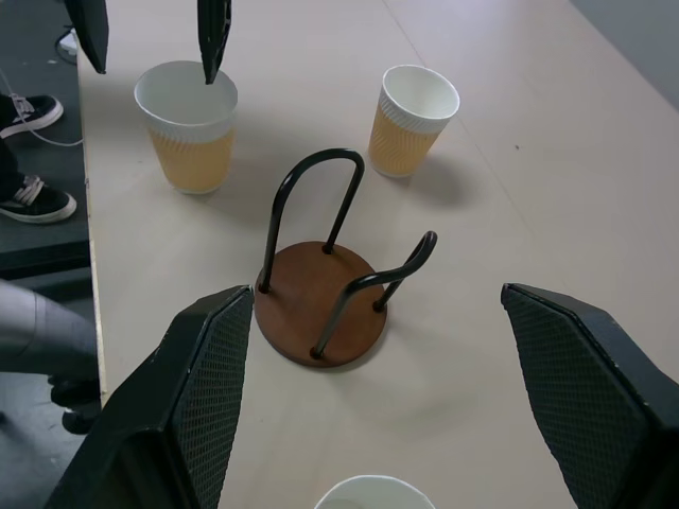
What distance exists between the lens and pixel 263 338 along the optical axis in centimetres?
31.1

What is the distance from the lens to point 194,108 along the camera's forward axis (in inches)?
12.85

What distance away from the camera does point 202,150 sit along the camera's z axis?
12.28 inches

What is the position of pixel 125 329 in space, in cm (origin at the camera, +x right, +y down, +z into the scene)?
(-14.6, 5.2, 29.4)

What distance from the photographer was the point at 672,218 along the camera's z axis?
485mm

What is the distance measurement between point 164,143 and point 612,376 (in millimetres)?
306

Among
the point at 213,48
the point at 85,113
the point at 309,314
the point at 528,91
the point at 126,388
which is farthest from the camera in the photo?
the point at 528,91

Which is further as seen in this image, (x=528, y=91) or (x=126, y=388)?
(x=528, y=91)

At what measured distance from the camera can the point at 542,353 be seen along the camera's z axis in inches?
3.38

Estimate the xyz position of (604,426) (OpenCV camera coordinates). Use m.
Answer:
(0.044, 0.027, 0.066)

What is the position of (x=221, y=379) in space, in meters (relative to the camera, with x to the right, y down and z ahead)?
(-0.021, 0.023, 0.078)

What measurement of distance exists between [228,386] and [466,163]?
42.9 centimetres

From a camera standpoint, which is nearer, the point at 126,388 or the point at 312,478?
the point at 126,388

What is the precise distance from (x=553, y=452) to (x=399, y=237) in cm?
31.0

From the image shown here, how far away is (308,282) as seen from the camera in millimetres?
332

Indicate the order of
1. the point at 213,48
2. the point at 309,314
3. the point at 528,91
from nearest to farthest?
the point at 213,48
the point at 309,314
the point at 528,91

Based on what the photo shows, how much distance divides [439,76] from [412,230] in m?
0.146

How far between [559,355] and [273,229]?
194 mm

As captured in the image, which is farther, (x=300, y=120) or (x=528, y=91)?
(x=528, y=91)

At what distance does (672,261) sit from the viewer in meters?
0.448

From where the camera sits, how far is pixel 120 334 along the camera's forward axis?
0.958 ft

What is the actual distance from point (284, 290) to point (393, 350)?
96 mm

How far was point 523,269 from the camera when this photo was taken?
0.397 m
